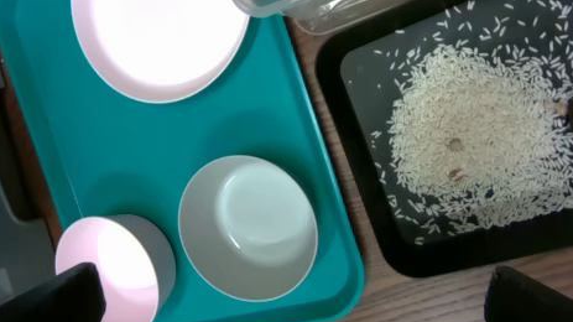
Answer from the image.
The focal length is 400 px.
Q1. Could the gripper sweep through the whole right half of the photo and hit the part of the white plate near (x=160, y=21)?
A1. no

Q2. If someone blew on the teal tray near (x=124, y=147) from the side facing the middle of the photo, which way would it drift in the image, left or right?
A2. left

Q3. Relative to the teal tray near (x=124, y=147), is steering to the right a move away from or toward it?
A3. away from

